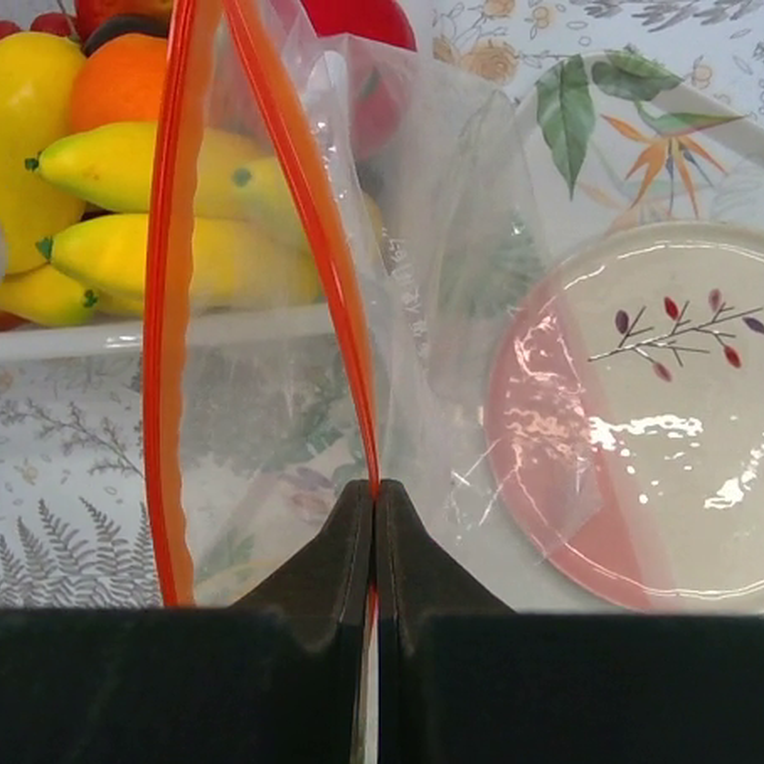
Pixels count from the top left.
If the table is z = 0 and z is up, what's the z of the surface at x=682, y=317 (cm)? about 1.5 cm
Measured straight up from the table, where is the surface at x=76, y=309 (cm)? about 9.3 cm
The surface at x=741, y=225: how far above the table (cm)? about 1.7 cm
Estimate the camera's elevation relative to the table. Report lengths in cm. about 38.6 cm
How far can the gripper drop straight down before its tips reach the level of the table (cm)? about 23.8 cm
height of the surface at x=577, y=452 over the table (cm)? about 1.7 cm
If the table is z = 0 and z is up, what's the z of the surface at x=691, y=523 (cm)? about 1.8 cm
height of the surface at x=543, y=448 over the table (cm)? about 1.7 cm
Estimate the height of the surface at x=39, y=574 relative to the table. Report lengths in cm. about 0.0 cm
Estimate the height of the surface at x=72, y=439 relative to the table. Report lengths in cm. about 0.0 cm
